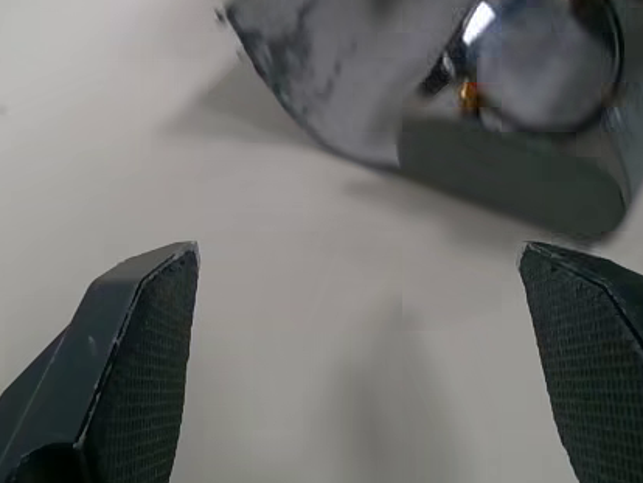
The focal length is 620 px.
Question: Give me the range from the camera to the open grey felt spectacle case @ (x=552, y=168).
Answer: 0.136 metres

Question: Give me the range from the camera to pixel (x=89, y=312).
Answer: 0.074 metres

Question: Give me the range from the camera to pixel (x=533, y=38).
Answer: 0.179 metres

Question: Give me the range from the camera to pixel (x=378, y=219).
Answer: 0.163 metres

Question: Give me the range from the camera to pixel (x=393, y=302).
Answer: 0.147 metres

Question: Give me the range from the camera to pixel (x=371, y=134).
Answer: 0.179 metres

